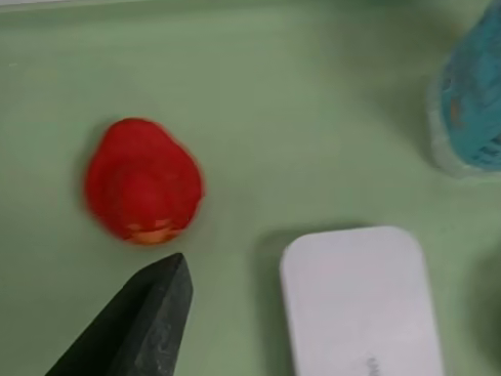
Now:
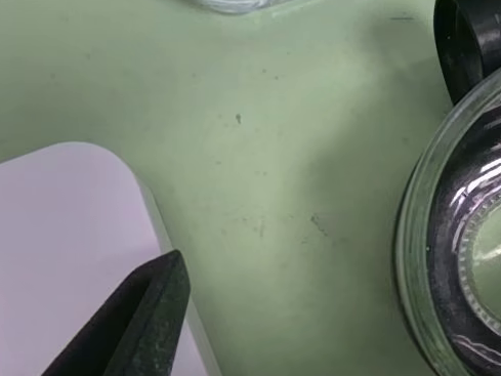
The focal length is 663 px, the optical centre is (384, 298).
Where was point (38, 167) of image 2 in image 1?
[380, 235]
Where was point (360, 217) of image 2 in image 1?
[497, 291]
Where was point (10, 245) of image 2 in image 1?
[364, 268]
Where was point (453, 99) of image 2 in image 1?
out of view
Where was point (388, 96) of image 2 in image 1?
out of view
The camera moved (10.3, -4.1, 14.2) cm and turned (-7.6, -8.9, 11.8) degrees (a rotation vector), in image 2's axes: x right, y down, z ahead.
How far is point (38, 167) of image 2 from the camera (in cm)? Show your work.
In image 1: (380, 235)
Lens distortion: small
Corrected for the turn = (380, 235) rotated by (7.6, 8.9, -11.8) degrees = (462, 135)
Disparity in x = 462 - 38 = 424 px
Pixels from centre = 462 - 384 = 78 px
Depth = (focal length * move right - pixels from centre * move ahead) / disparity = (663 * 10.3 - 78 * 14.2) / 424 = (6828.9 - 1107.6) / 424 = 5721.3 / 424 = 13.5 cm
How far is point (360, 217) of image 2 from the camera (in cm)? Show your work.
In image 1: (497, 291)
Lens distortion: small
Corrected for the turn = (497, 291) rotated by (7.6, 8.9, -11.8) degrees = (595, 166)
Disparity in x = 595 - 360 = 235 px
Pixels from centre = 595 - 384 = 211 px
Depth = (focal length * move right - pixels from centre * move ahead) / disparity = (663 * 10.3 - 211 * 14.2) / 235 = (6828.9 - 2996.2) / 235 = 3832.7 / 235 = 16.3 cm
